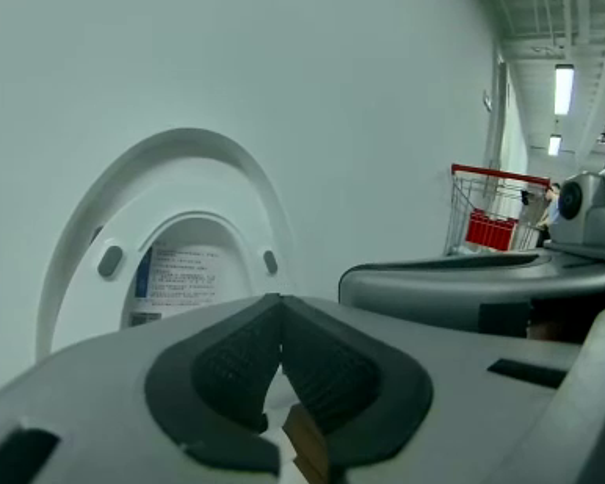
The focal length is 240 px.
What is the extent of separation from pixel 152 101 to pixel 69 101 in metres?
0.130

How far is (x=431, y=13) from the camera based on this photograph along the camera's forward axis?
0.644 meters

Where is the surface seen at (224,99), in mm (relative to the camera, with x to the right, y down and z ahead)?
(-134, -244, 344)

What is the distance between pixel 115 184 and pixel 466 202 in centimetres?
143.0

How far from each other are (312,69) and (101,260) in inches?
20.76

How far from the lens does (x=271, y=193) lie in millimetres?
415

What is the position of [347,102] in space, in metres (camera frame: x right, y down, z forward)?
(0.120, -0.342, 0.519)

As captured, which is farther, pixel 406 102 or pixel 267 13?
pixel 406 102

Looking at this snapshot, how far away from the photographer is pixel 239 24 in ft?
0.983

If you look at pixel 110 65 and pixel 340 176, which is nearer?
pixel 110 65

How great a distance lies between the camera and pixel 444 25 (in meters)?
0.724

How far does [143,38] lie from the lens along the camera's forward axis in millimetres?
224

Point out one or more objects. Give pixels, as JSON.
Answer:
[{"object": "red cart", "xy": [499, 209]}]

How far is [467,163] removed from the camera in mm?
1214

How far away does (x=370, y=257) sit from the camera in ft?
2.614

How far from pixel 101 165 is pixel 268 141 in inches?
11.87

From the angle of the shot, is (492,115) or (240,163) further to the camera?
(492,115)

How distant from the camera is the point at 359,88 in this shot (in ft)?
1.737
